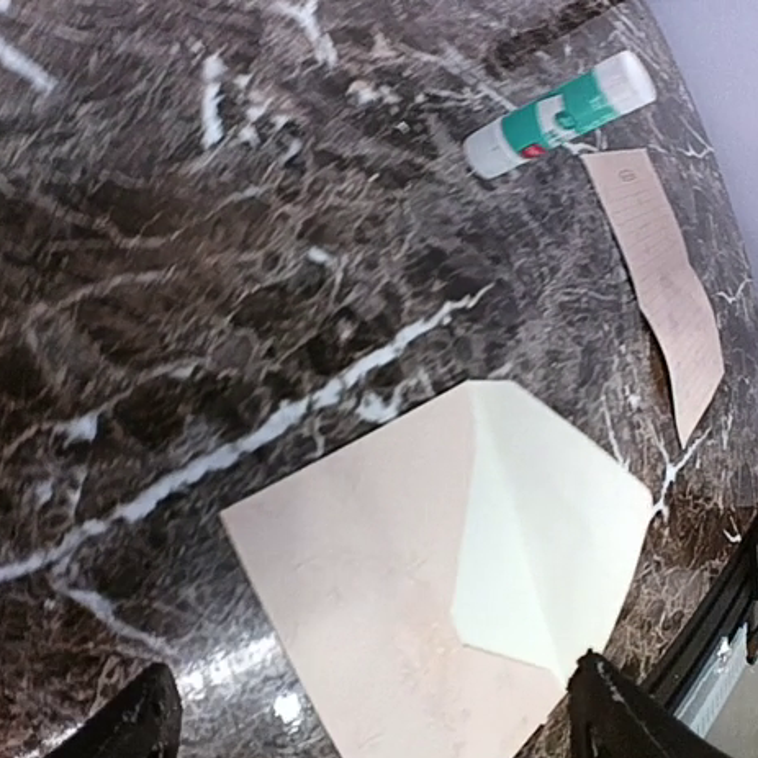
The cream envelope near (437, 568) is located 10.4 centimetres from the end effector's fingertips.
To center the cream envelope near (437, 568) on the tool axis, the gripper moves 2.3 centimetres to the right and 4.9 centimetres down.
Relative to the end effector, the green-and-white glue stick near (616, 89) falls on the right.
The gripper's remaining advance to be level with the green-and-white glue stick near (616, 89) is 14.9 centimetres.
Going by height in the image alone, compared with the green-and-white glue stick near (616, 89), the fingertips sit lower.
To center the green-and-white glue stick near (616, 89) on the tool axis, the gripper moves 9.3 centimetres to the right and 12.1 centimetres up.
